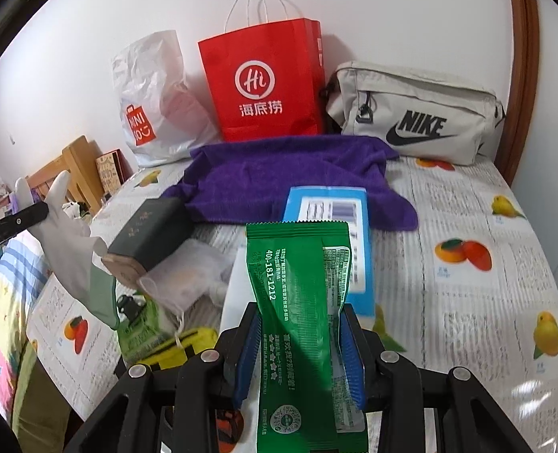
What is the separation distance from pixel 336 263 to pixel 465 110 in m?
0.452

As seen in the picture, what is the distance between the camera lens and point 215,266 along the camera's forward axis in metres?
0.283

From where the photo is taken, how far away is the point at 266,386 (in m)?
0.088

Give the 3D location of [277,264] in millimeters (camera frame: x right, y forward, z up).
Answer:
(-1, 118, -18)

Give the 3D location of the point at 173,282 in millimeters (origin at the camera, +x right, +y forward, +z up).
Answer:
(-125, 265, -64)

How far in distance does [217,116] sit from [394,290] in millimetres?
541

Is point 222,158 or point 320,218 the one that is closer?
point 320,218

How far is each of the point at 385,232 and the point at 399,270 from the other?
0.062 meters

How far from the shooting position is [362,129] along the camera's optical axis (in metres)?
0.422

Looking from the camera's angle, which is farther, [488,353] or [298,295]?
[488,353]

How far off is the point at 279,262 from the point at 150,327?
0.613ft

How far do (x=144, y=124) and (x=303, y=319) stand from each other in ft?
1.808

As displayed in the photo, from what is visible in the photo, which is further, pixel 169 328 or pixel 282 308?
pixel 169 328

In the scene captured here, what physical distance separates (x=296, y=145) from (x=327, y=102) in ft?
0.425

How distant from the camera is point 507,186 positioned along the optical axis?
32.7 cm

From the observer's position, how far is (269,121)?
48.4 cm

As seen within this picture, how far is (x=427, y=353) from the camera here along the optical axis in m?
0.172

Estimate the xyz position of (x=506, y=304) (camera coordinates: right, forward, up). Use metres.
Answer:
(0.256, 0.177, -0.083)

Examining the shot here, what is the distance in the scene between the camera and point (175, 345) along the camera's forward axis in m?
0.195

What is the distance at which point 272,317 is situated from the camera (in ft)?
0.344

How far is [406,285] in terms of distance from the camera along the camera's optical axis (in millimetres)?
230

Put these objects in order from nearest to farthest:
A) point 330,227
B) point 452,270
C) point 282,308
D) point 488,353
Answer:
point 282,308
point 330,227
point 488,353
point 452,270

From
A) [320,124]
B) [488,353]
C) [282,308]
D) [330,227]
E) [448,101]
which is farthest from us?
[320,124]
